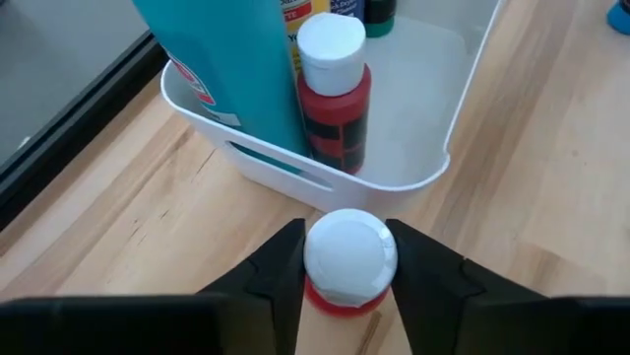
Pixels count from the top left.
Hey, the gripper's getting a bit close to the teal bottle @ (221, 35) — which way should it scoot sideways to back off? right
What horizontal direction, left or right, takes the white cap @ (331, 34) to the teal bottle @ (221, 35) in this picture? left
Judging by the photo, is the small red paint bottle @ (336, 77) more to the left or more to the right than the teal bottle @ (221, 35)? right
